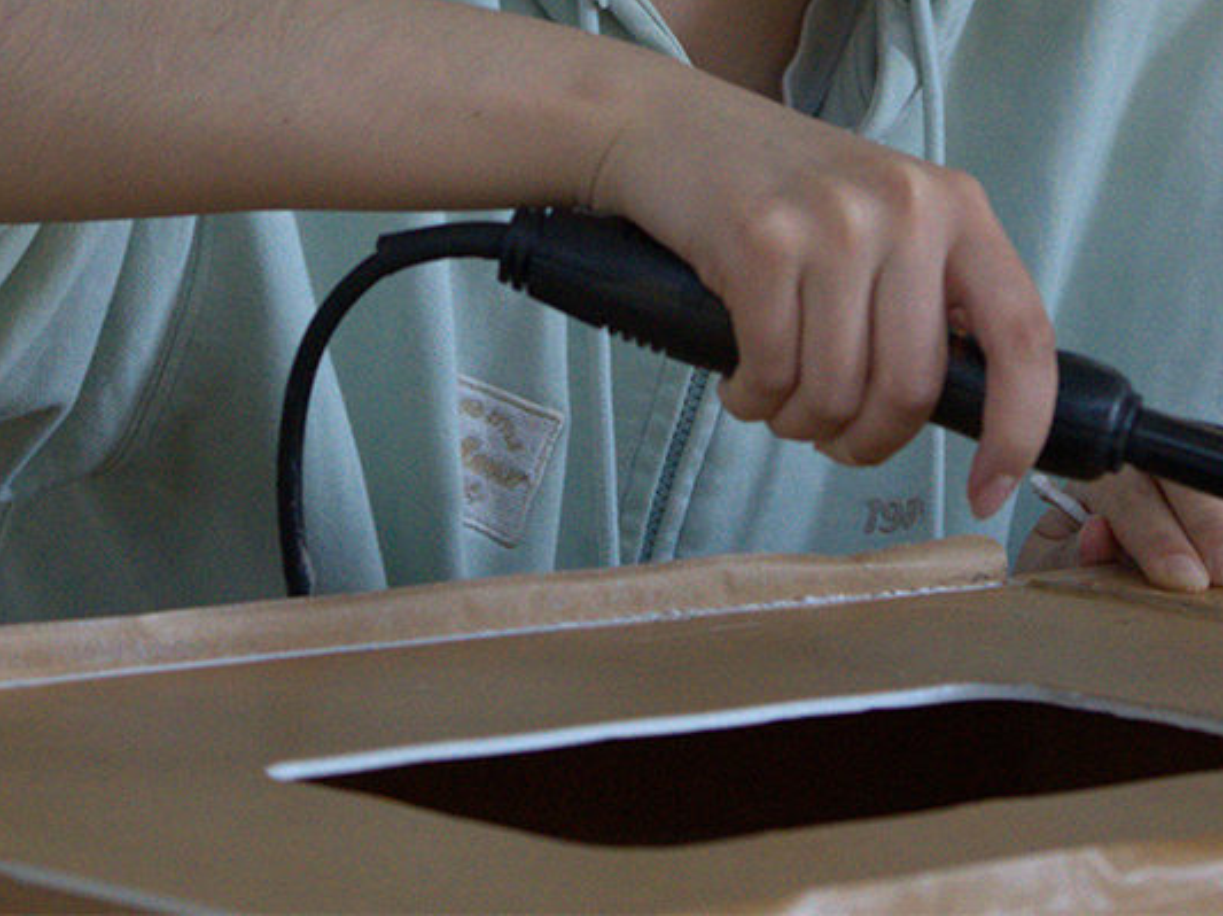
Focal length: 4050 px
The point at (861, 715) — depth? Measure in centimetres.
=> 95.4 cm.
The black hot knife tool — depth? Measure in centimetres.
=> 98.1 cm.
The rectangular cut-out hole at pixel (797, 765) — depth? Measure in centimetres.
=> 96.1 cm.
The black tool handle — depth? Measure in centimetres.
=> 96.4 cm.
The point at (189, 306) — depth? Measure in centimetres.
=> 126.5 cm.
